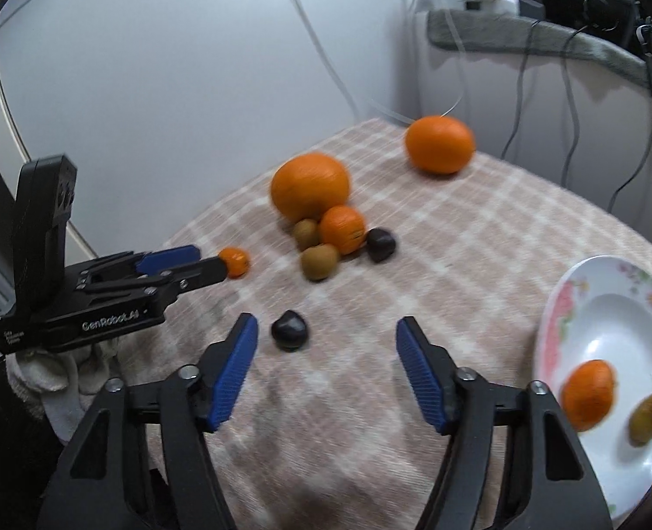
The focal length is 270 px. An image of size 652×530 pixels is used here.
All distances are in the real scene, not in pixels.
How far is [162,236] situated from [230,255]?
0.153 m

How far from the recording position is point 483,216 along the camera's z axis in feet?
0.680

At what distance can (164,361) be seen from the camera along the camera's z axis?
0.577ft

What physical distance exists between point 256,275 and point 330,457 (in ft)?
0.491

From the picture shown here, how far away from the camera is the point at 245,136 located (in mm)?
303

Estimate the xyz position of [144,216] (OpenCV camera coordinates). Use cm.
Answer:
(-21.7, -5.6, 26.6)

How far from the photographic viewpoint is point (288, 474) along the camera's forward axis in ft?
0.372

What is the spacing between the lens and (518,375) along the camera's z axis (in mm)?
120

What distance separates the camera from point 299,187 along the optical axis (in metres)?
0.204

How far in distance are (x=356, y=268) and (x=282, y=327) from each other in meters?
0.074

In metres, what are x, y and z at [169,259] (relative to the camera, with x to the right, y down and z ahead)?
(-0.129, -0.003, 0.196)

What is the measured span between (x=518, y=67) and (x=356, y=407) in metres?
0.503

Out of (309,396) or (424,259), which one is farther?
(424,259)

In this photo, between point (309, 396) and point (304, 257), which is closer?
point (309, 396)

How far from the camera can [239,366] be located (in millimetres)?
93

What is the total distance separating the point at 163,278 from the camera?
140mm

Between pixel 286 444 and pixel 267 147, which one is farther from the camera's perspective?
pixel 267 147

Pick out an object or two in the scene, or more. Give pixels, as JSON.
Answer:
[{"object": "mandarin", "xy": [589, 393]}, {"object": "kiwi", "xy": [649, 417]}, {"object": "floral plate", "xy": [560, 306]}]
